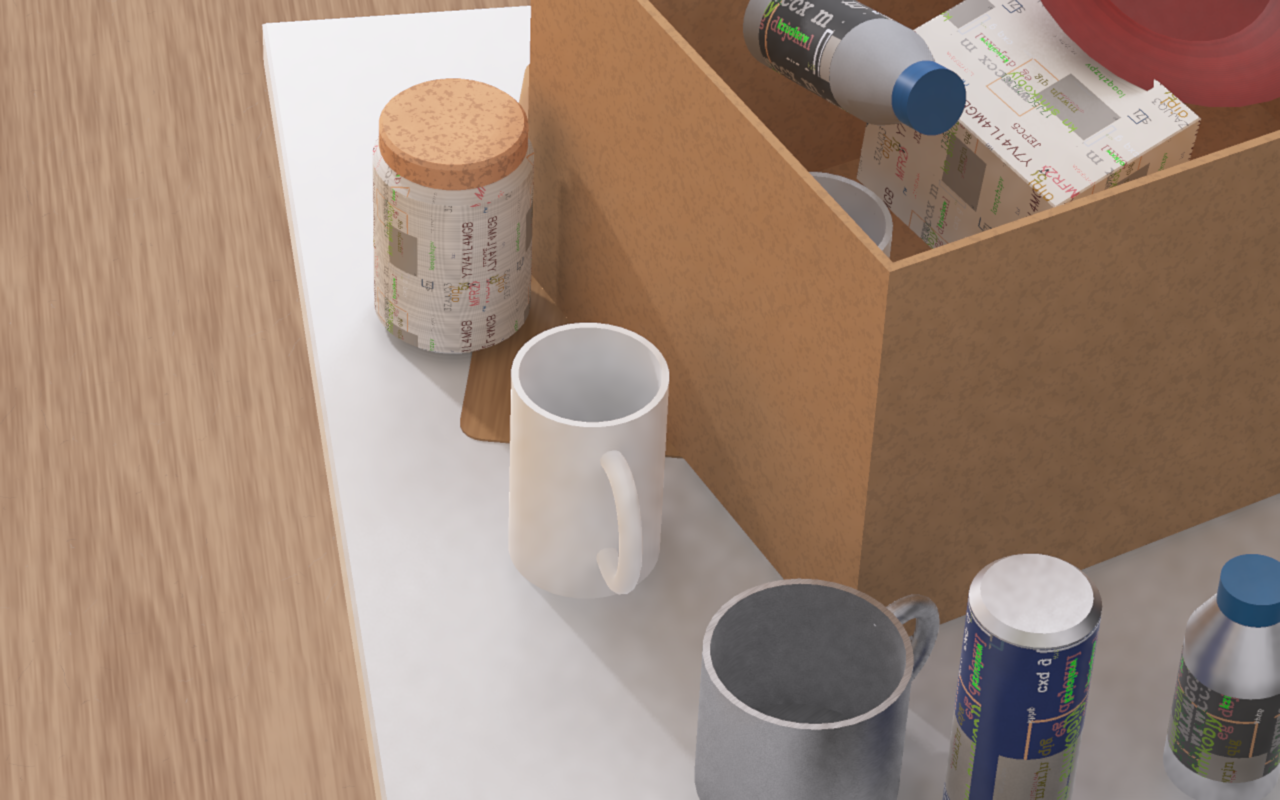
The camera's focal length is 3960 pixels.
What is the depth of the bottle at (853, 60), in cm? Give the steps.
Physical size: about 4.4 cm
Edge pixels: (832, 102), (879, 13)
Size in the image = sqrt((879 - 832)^2 + (102 - 13)^2) = 101 px
Distance = focal length * physical size / size in the image = 3960 * 4.4 / 101 = 172.5 cm
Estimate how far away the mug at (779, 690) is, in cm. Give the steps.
Physical size: about 8.5 cm
Edge pixels: (700, 685), (908, 699)
Size in the image = sqrt((908 - 700)^2 + (699 - 685)^2) = 208 px
Distance = focal length * physical size / size in the image = 3960 * 8.5 / 208 = 161.8 cm
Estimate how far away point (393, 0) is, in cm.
364.6
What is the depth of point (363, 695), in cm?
171.7
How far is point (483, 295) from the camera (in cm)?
183.9
